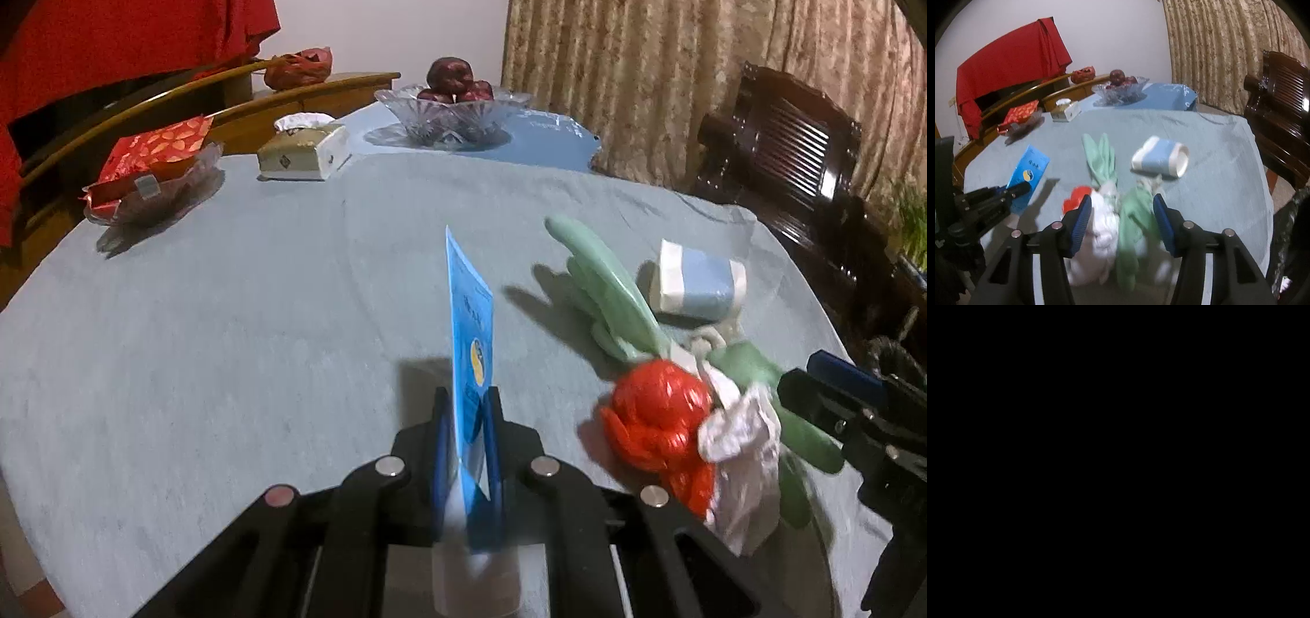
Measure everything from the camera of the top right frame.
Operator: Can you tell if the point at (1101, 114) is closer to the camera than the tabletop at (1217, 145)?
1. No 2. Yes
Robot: 1.
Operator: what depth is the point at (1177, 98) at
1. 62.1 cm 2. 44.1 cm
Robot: 1.
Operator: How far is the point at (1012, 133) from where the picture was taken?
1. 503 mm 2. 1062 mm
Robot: 1.
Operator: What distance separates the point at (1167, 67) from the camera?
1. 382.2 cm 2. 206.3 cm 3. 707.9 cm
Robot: 2.
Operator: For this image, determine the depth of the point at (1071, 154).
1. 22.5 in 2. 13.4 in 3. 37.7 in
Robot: 2.
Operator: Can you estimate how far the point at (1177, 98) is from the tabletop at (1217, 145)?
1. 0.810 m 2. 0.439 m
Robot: 2.
